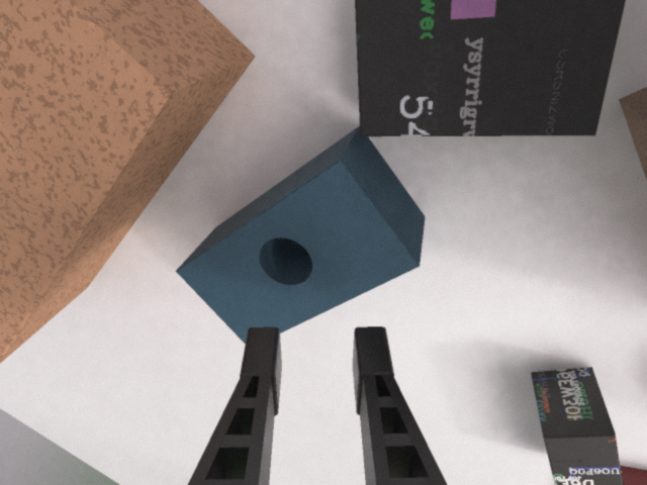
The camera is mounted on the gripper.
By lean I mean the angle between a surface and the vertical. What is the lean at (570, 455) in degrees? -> Around 90 degrees.
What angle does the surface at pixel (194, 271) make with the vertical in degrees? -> Around 90 degrees.
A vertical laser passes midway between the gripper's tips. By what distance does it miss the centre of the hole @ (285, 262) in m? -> Around 0.022m.
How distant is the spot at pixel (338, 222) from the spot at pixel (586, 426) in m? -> Around 0.128m.
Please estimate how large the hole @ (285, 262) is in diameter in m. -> Around 0.020m.
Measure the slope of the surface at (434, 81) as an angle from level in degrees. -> Around 0 degrees.
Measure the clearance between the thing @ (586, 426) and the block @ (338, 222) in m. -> Around 0.092m.
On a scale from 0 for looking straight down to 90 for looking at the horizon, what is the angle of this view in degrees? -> Around 34 degrees.
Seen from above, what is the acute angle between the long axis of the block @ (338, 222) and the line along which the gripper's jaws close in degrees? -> Around 39 degrees.
